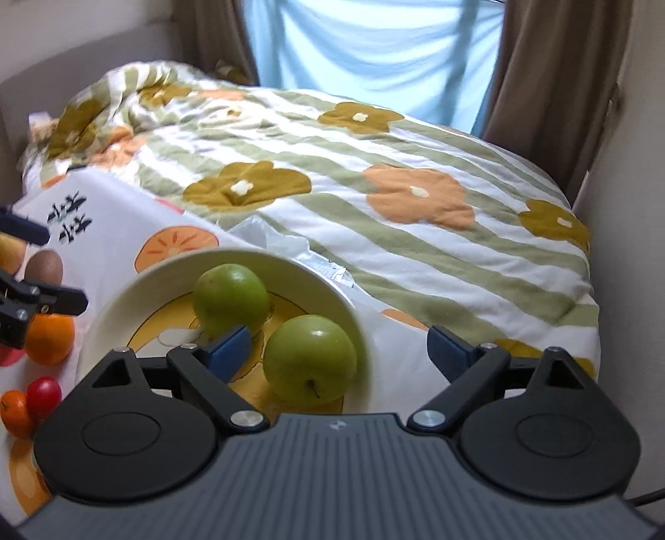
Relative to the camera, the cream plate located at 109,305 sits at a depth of 182 mm.
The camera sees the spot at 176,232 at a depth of 295 mm.
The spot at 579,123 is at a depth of 859 mm.
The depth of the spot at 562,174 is 1007 mm.
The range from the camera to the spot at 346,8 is 1121 mm.
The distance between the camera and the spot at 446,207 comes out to 691 mm.
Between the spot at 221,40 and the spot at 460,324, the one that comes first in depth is the spot at 460,324.
